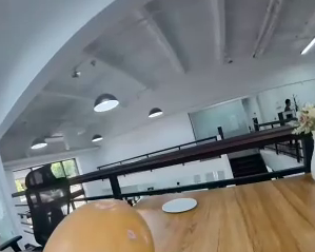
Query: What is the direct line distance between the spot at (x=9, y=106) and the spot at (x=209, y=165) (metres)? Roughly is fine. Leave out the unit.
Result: 5.8
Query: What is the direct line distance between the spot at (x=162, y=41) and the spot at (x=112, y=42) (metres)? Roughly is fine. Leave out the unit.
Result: 1.3
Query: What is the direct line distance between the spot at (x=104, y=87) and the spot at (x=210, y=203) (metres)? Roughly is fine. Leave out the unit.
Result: 5.2
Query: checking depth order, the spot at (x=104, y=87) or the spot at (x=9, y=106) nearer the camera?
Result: spot at (x=9, y=106)
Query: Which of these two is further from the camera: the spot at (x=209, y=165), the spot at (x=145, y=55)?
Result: spot at (x=209, y=165)
